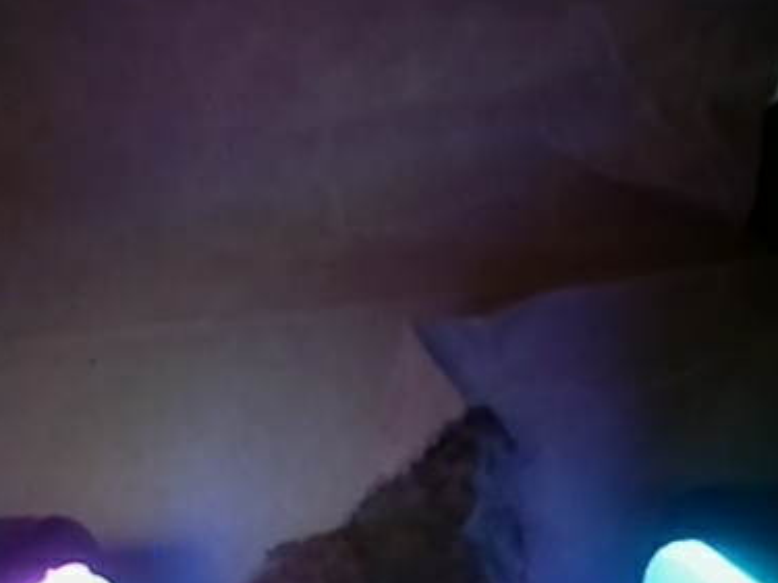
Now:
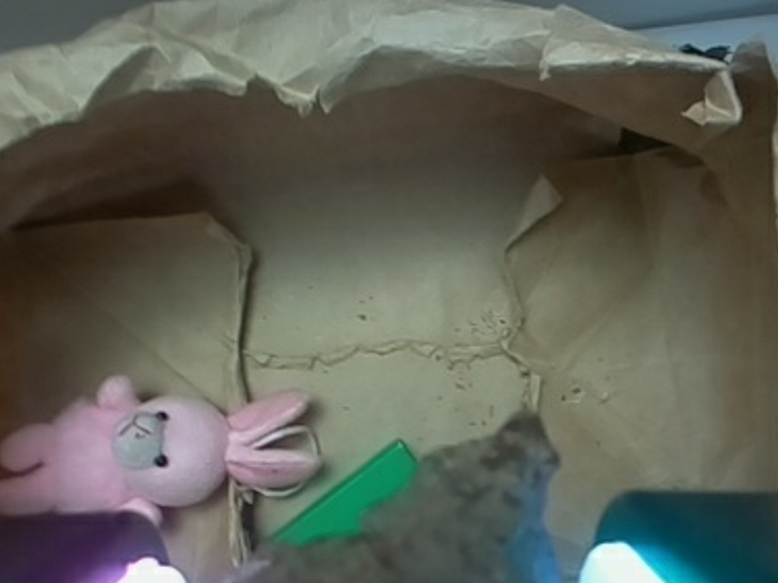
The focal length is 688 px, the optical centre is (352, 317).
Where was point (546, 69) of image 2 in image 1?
moved
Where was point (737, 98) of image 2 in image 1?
moved
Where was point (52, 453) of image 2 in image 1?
out of view
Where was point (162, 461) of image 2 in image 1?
out of view
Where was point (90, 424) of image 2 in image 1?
out of view
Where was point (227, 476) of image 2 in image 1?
out of view
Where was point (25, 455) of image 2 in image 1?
out of view
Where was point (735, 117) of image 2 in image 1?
moved
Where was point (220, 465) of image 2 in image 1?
out of view
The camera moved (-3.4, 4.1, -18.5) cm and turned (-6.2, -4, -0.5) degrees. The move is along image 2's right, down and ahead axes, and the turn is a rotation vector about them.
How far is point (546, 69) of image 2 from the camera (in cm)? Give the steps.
Same point in image 1: it moved, so can't triangulate
Depth by eye ~ 13.6 cm
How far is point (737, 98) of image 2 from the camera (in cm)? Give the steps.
Same point in image 1: it moved, so can't triangulate
Depth by eye ~ 12.5 cm
